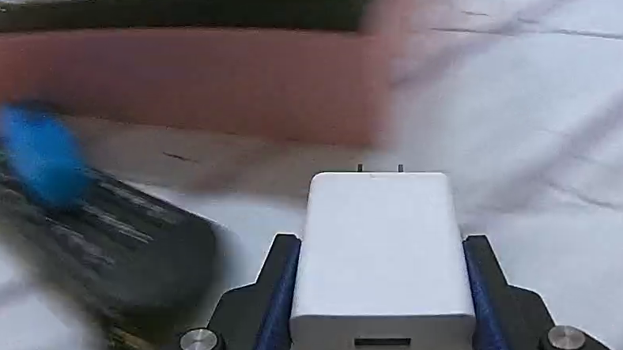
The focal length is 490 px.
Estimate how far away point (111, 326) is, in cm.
11.2
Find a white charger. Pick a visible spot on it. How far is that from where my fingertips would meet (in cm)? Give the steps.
Where the fingertips would meet: at (381, 262), depth: about 12.9 cm
White charger: at (380, 279), depth: about 9.8 cm
Ahead = object depth - fingertip depth = 9.8 - 12.9 = -3.1 cm
Right of the fingertips: about 0.0 cm
Down from the fingertips: about -0.5 cm
Total distance = sqrt(ahead^2 + right^2 + down^2) = sqrt((-3.1)^2 + 0.0^2 + (-0.5)^2) = 3.1 cm
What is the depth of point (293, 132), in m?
0.168
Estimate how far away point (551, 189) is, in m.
0.145
